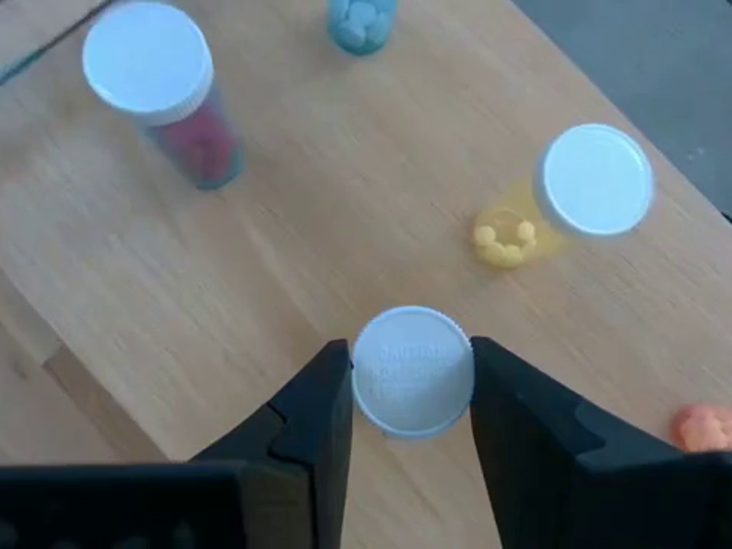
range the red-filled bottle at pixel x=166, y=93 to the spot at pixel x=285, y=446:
8.0 cm
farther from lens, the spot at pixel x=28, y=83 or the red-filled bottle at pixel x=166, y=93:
the spot at pixel x=28, y=83
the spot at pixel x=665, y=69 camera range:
127.8 cm
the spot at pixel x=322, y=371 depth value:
8.8 cm
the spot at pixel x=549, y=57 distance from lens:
18.4 cm
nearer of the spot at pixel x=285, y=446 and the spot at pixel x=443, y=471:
the spot at pixel x=285, y=446
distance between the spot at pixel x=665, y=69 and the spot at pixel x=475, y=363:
150.9 cm
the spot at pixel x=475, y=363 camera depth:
9.6 cm
